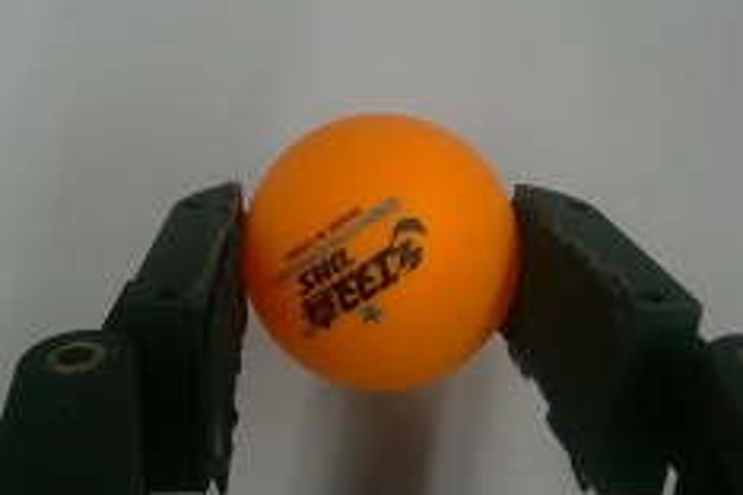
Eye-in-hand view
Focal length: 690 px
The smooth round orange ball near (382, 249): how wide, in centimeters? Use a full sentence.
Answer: The width across the smooth round orange ball near (382, 249) works out to 3.4 cm.
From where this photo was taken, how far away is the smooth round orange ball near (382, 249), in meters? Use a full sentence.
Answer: The depth of the smooth round orange ball near (382, 249) is 0.075 m.
